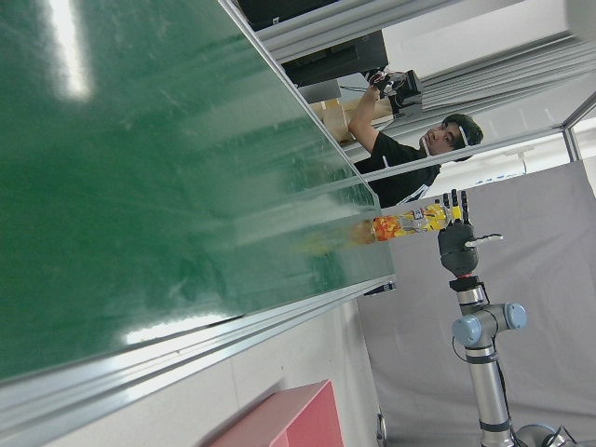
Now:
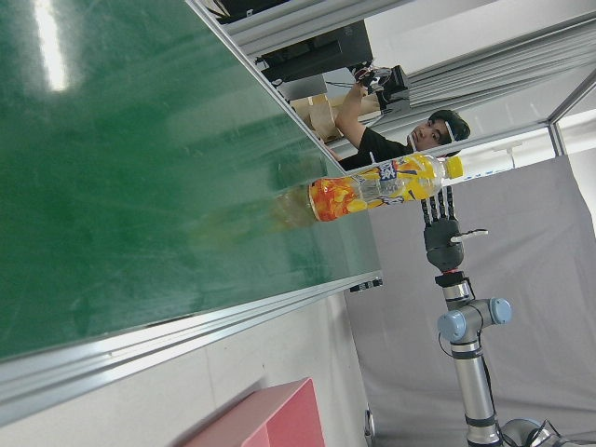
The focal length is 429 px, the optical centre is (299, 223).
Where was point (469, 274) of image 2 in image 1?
[484, 279]
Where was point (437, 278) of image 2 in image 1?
[451, 283]
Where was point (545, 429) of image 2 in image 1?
[560, 435]
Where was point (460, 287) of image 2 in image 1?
[474, 291]
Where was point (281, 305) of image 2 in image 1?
[313, 308]
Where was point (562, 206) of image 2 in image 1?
[577, 211]
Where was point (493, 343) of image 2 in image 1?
[506, 348]
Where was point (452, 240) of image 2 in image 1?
[466, 245]
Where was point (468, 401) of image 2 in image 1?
[483, 406]
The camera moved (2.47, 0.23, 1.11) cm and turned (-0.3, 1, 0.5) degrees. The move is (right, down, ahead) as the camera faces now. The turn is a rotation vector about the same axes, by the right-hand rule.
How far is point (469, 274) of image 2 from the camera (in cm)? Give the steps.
Same point in image 1: (484, 279)
Lens distortion: small
With the camera's turn undone = (484, 279) rotated by (0.3, -1, -0.5) degrees = (476, 275)
Disparity in x = 476 - 469 = 7 px, too small to triangulate
Depth by eye ≈ 162.9 cm
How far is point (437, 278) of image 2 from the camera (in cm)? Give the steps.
Same point in image 1: (451, 283)
Lens distortion: small
With the camera's turn undone = (451, 283) rotated by (0.3, -1, -0.5) degrees = (443, 279)
Disparity in x = 443 - 437 = 6 px, too small to triangulate
Depth by eye ≈ 133.0 cm
